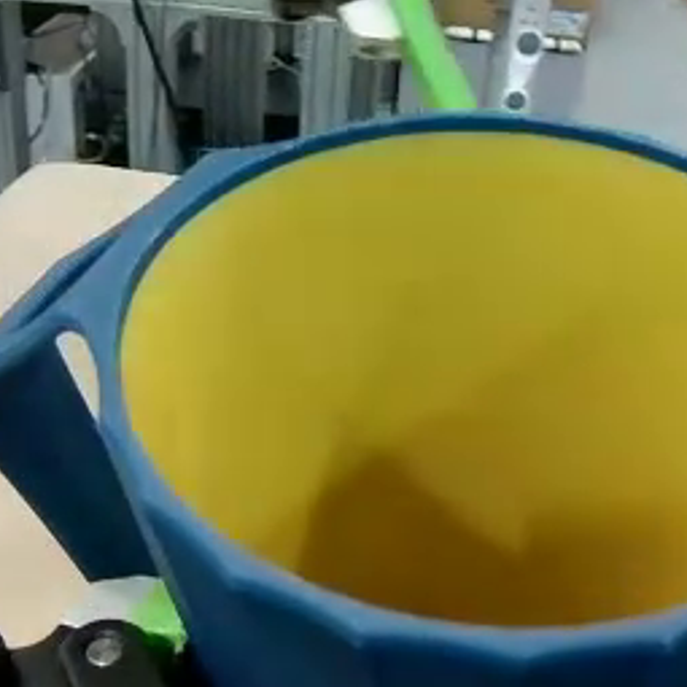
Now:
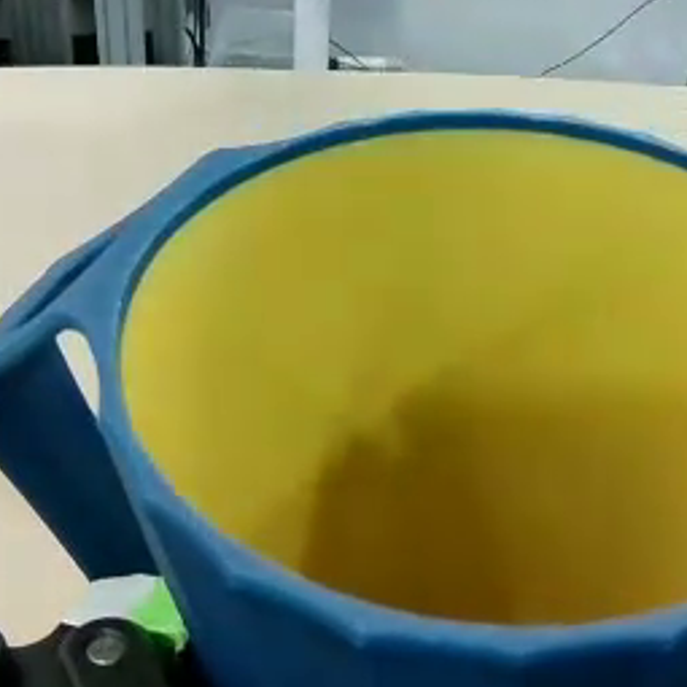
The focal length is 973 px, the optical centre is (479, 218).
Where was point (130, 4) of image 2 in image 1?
[336, 97]
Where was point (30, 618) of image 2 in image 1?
out of view
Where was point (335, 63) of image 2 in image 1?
hidden
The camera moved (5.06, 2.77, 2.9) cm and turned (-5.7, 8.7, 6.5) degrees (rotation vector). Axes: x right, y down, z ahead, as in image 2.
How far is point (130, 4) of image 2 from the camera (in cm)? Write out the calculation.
Match in image 1: (336, 97)
Lens distortion: too large to triangulate
Estimated depth ≈ 130.4 cm
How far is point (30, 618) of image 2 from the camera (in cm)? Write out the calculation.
Match in image 1: out of view, so can't triangulate
Estimated depth ≈ 21.8 cm
